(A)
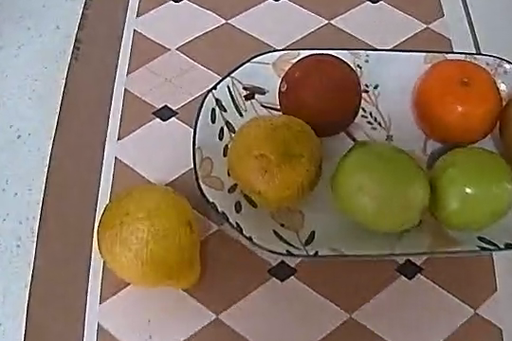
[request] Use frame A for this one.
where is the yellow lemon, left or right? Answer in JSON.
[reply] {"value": "left"}
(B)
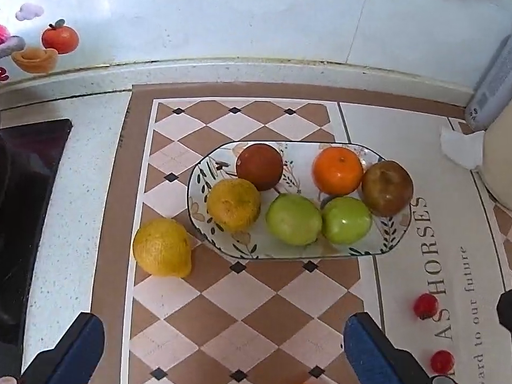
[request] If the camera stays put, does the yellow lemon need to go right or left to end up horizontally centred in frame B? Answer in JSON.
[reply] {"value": "right"}
